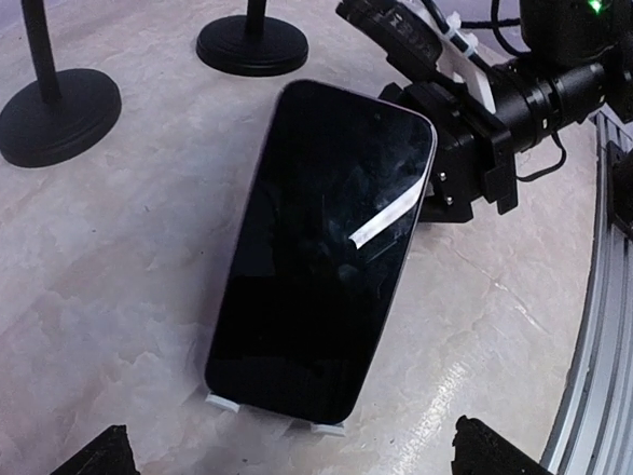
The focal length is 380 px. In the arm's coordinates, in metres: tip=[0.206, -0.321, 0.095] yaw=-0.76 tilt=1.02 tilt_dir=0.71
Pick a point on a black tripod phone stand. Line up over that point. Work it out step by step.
Black tripod phone stand: pixel (256, 45)
Where the gripper would land: (267, 459)
Gap right in the picture ~ -0.017 m
Gap up in the picture ~ 0.337 m
Picture right, in the arm's axes = (cos(yaw), sin(yaw)) = (cos(-0.76), sin(-0.76)) = (0.725, -0.689)
Picture up, in the arm's axes = (-sin(yaw), cos(yaw)) = (0.689, 0.725)
Move = gap right * picture right + gap up * picture up = -0.017 * (0.725, -0.689) + 0.337 * (0.689, 0.725) = (0.220, 0.256) m
Goal = tip + move = (0.206, -0.321) + (0.220, 0.256) = (0.426, -0.065) m
Distance to move = sqrt(0.220**2 + 0.256**2) = 0.338 m
Lined up before the move (within 0.02 m)? 0.338 >= 0.02, so no
